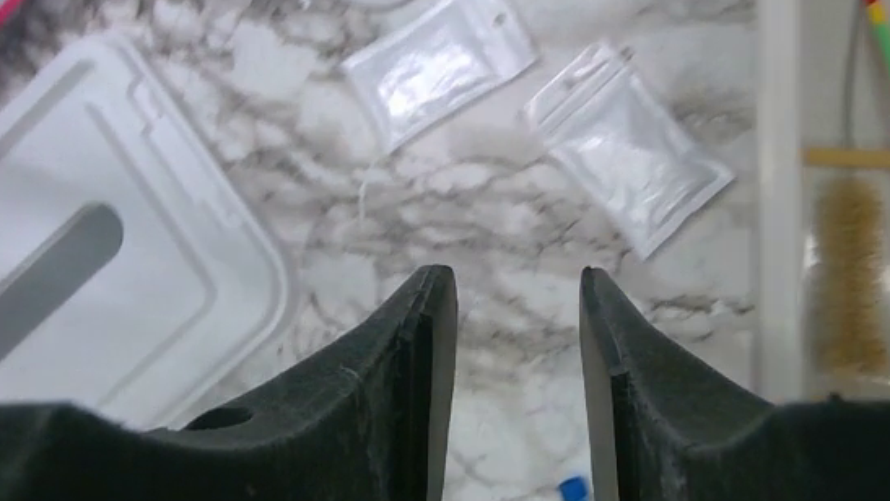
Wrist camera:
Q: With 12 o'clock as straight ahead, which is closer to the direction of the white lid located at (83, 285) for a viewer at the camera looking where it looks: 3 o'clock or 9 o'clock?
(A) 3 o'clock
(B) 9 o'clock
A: (B) 9 o'clock
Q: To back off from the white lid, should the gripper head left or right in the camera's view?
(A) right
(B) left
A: (A) right
